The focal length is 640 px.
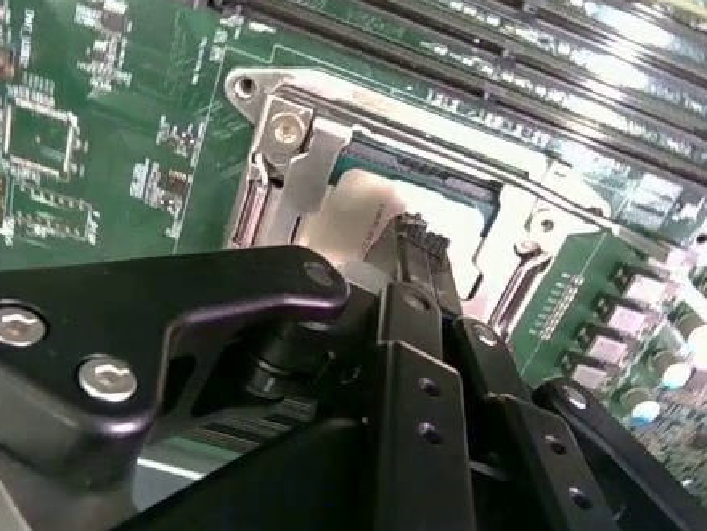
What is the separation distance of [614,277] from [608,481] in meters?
0.09

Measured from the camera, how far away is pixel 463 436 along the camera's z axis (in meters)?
0.08

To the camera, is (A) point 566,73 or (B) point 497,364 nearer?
(B) point 497,364

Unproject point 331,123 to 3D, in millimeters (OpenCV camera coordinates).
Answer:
(-5, -33, 151)

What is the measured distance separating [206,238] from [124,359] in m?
0.10

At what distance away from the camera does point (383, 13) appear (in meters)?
0.14

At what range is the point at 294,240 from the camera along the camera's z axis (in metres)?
0.16

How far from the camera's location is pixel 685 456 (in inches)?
8.08

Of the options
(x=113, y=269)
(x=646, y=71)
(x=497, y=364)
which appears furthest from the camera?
(x=646, y=71)

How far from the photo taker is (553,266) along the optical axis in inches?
6.85

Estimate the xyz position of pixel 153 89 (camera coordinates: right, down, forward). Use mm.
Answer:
(-48, -42, 154)

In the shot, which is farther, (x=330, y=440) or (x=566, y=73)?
(x=566, y=73)

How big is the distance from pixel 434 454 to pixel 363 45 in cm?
10.0

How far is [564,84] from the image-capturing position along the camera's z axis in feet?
0.49

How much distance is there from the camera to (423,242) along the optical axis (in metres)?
0.16

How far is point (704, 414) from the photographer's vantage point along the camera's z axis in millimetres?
197

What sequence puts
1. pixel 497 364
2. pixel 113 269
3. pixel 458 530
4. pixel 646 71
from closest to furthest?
pixel 458 530 → pixel 113 269 → pixel 497 364 → pixel 646 71

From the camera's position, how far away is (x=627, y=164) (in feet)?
0.52

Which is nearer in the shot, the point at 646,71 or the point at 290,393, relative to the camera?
the point at 290,393

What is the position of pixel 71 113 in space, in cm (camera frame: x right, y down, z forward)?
(-6.9, -3.7, 15.7)

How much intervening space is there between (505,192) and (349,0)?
0.190 ft

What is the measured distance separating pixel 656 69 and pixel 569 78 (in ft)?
0.07

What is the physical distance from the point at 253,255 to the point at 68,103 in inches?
3.12
